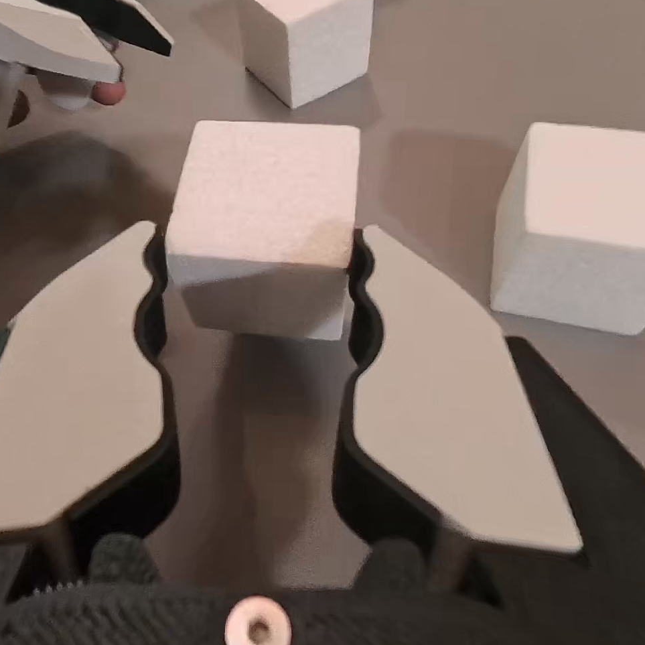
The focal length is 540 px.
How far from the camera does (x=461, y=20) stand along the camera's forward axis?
29.9cm

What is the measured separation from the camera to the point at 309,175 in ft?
0.469

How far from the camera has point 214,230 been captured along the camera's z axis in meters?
0.135

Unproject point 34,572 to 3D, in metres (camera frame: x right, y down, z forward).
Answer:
(-0.033, 0.028, 0.062)

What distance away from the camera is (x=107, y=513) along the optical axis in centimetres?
6.8

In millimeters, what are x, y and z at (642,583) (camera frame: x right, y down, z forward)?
(34, 28, 67)

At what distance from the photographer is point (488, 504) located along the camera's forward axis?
0.238 ft

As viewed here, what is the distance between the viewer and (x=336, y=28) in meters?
0.241

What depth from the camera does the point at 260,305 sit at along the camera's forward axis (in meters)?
0.153

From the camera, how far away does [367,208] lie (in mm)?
237

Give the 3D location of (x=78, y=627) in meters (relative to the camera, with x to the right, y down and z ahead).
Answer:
(-0.023, 0.028, 0.052)

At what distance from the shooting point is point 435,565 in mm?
73
